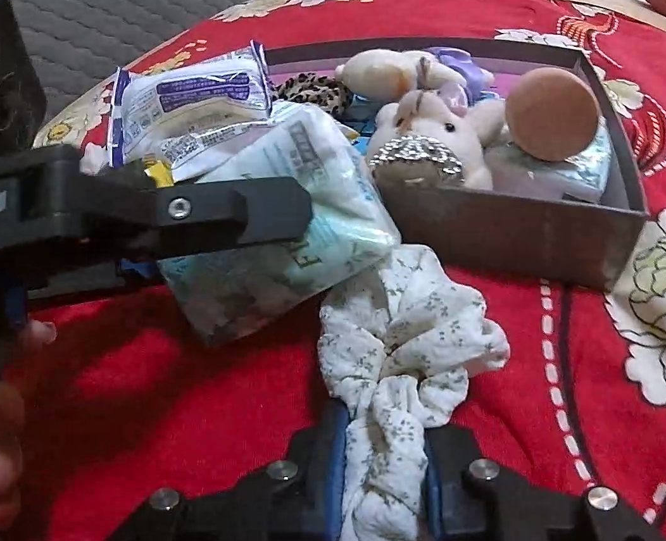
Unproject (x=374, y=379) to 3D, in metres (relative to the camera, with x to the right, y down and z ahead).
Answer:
(0.011, 0.030, 0.102)

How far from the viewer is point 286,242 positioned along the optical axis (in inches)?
4.42

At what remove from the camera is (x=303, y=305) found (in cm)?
15.3

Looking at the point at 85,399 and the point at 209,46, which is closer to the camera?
the point at 85,399

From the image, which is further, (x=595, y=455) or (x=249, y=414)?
(x=249, y=414)

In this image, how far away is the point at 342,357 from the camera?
0.112 meters

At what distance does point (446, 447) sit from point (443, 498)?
0.016 m

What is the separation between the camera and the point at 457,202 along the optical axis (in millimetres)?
130

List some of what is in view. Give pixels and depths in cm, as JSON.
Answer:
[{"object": "red bed", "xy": [609, 359], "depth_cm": 10.5}, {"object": "box", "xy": [515, 231], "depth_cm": 12.8}]

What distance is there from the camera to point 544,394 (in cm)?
10.8

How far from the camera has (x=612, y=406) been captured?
96 millimetres

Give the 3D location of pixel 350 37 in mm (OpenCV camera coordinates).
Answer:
(11, -267, 388)

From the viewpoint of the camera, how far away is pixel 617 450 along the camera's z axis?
0.087 meters

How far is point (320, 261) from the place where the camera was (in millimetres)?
118

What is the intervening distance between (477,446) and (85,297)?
0.160 meters

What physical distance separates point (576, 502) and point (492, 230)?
9.8cm

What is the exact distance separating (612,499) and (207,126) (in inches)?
9.78

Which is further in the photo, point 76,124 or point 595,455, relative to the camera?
point 76,124
